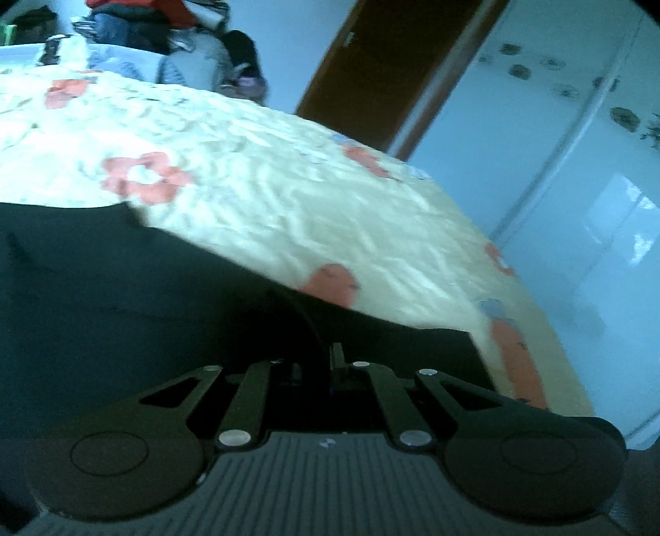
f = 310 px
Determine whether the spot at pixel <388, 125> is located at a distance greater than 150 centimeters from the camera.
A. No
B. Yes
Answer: B.
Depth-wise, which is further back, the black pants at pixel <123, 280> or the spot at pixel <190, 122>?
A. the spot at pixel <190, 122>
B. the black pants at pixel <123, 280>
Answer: A.
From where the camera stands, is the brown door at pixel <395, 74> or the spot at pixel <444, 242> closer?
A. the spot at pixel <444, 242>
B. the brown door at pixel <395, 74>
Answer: A.
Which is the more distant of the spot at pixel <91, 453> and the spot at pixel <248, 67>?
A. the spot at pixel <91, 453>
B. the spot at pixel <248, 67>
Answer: B.
